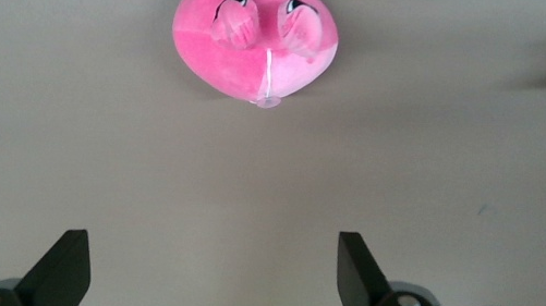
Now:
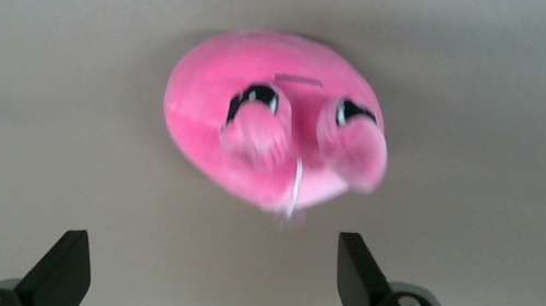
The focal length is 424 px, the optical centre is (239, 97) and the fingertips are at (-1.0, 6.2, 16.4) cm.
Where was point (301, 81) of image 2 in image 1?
out of view
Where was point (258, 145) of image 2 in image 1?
[233, 27]
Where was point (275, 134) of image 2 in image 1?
[244, 18]
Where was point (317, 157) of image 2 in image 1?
[280, 46]
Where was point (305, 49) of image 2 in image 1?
out of view
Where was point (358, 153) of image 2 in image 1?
[301, 27]
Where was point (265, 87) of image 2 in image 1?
out of view
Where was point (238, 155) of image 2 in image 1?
[222, 42]
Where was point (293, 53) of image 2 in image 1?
out of view
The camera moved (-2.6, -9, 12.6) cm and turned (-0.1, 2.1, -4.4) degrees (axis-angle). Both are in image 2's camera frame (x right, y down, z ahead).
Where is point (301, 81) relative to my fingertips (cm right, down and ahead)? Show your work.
Match in image 1: out of view, so can't triangulate
Estimated depth ≈ 29.0 cm
Right of the camera = (x − centre x) × depth ÷ focal length = (301 − 239) × 29.0 ÷ 424 = 4.2 cm
Down from the camera = (y − centre y) × depth ÷ focal length = (81 − 97) × 29.0 ÷ 424 = -1.1 cm
From the fingertips = (right, down, depth) − fingertips = (4.2, -1.1, 29.0) − (-1.0, 6.2, 16.4) = (5.2, -7.3, 12.6) cm
Between the fingers? no
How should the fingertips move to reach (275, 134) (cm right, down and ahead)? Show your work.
Match in image 1: (244, 18)
Lens distortion: small
With the camera's turn undone = (244, 18) rotated by (0.1, -2.1, 4.4) degrees = (235, 17)
Disparity in y = 17 − 134 = -117 px
Pixels from centre = 17 − 97 = -80 px
Depth = (focal length × move down − pixels from centre × move ahead) ÷ disparity = (424 × (-9) − (-80) × 12.6) ÷ (-117) = (-3816 − (-1008)) ÷ (-117) = -2808 ÷ (-117) = 24.0 cm
Right of the camera = (x − centre x) × depth ÷ focal length = (275 − 239) × 24.0 ÷ 424 = 2.0 cm
Down from the camera = (y − centre y) × depth ÷ focal length = (134 − 97) × 24.0 ÷ 424 = 2.1 cm
From the fingertips = (right, down, depth) − fingertips = (2.0, 2.1, 24.0) − (-1.0, 6.2, 16.4) = (3.0, -4.1, 7.6) cm
Between the fingers? no
